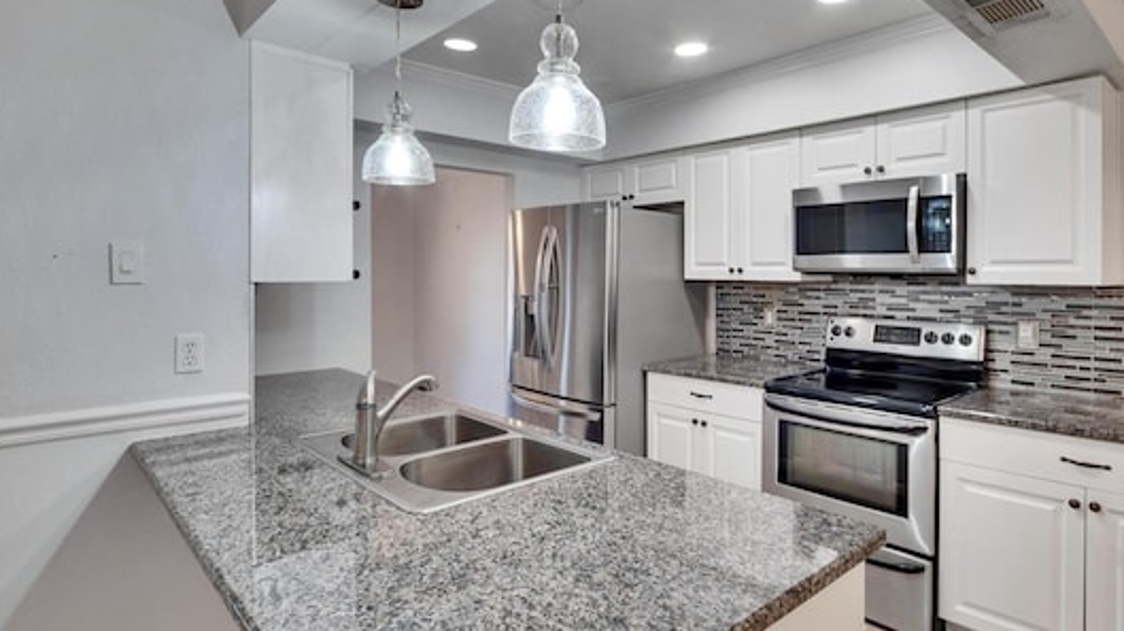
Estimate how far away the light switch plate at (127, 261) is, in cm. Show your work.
Edges: (124, 241), (124, 285)
True size ≈ 12.4 cm
Size in pixels = 285 - 241 = 44 px
Focal length ≈ 620 px
Distance from the camera = focal length × true size / size in pixels = 620 × 12.4 / 44 = 174.7 cm
